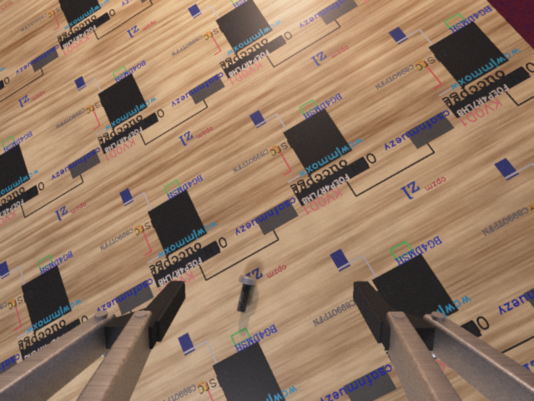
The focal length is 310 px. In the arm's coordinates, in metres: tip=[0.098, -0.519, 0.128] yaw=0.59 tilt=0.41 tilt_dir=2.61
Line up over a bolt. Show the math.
Bolt: pixel (244, 291)
Spot straight below the gripper: (293, 279)
Offset right in the image ≈ -0.039 m
Offset up in the image ≈ -0.010 m
Image right, in the arm's axes = (cos(yaw), sin(yaw)) = (cos(0.59), sin(0.59)) = (0.831, 0.556)
Image up, in the arm's axes = (-sin(yaw), cos(yaw)) = (-0.556, 0.831)
Move = offset right × image right + offset up × image up = -0.039 × (0.831, 0.556) + (-0.010) × (-0.556, 0.831) = (-0.027, -0.030) m
Target = tip + move = (0.098, -0.519) + (-0.027, -0.030) = (0.071, -0.549) m
Length of the move = √((-0.027)² + (-0.030)²) = 0.040 m
Already lined up (within 0.02 m)? 0.040 ≥ 0.02, so no
